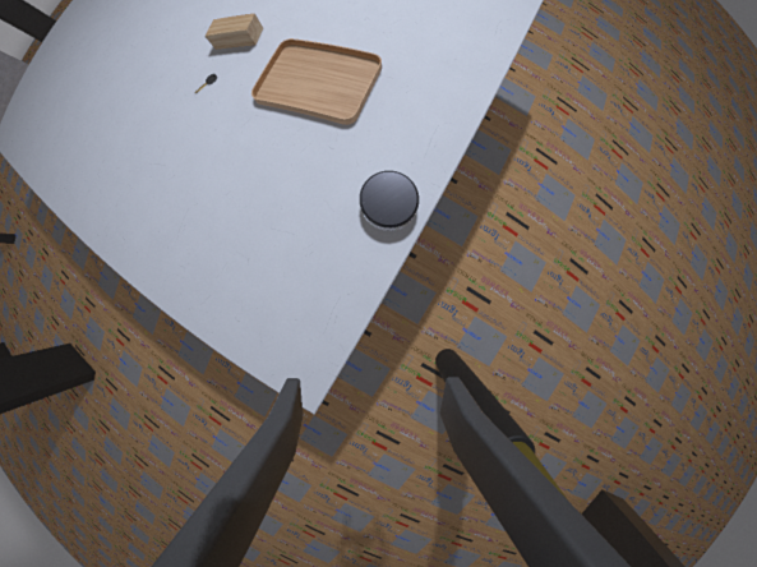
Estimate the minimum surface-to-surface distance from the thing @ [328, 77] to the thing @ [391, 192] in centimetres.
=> approx. 10.6 cm
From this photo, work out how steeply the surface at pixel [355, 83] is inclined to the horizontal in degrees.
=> approx. 0 deg
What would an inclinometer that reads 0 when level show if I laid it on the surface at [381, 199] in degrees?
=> approx. 0 deg
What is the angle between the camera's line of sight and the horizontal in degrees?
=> approx. 88 deg
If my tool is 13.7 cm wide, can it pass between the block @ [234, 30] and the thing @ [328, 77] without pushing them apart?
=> no
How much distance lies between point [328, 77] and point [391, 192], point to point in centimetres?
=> approx. 25.0 cm
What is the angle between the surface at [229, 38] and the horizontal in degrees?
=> approx. 88 deg
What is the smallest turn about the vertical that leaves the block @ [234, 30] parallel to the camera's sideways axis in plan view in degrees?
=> approx. 12 deg
